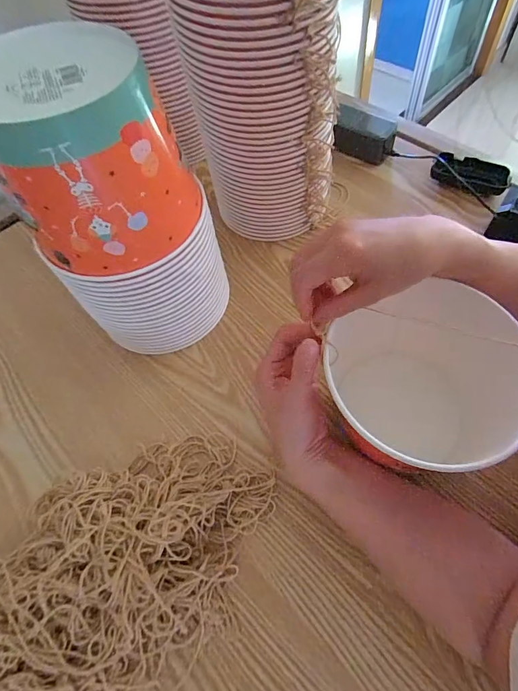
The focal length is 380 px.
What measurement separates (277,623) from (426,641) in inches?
4.84

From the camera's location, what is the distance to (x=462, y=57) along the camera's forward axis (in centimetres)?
178.2

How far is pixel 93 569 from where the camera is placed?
32.4cm

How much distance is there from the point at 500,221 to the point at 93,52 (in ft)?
1.56

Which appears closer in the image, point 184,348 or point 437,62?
point 184,348

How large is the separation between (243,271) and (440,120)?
2.13 meters

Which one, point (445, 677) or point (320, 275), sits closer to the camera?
point (320, 275)

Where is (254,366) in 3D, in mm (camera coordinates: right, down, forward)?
(-1, 18, 447)

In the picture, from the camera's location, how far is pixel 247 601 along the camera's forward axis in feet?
1.13

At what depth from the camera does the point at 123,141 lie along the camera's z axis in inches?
10.06

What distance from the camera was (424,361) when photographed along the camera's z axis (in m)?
0.42

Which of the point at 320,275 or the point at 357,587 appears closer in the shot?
the point at 320,275

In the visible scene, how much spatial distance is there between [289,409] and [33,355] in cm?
33.4

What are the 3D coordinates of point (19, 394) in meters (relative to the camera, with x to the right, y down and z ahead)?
(-0.266, 0.049, 0.462)

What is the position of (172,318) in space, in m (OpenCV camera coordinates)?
(-0.096, -0.036, 0.445)

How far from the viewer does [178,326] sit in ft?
1.49

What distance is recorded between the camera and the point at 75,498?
35.7 cm

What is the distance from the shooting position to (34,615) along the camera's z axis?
12.55 inches

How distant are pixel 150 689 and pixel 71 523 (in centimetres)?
13.9

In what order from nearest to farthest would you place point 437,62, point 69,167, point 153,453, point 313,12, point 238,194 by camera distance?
point 69,167
point 313,12
point 153,453
point 238,194
point 437,62

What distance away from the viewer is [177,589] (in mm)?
331

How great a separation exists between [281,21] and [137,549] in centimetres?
44.3

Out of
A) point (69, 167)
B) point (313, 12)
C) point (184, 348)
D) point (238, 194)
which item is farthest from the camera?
point (238, 194)
